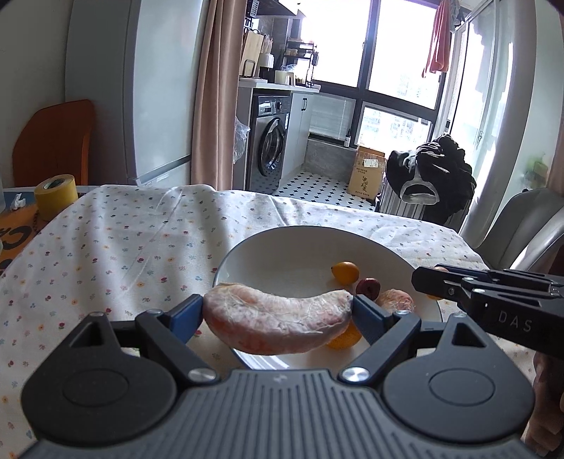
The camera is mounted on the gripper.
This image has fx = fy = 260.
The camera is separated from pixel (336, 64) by 7 ft.
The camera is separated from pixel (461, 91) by 5 ft.
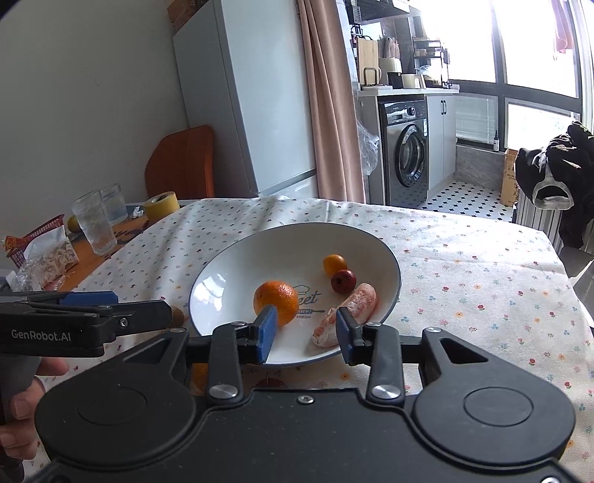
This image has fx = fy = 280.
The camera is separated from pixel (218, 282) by 1 ft.
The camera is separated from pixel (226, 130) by 3 ft.
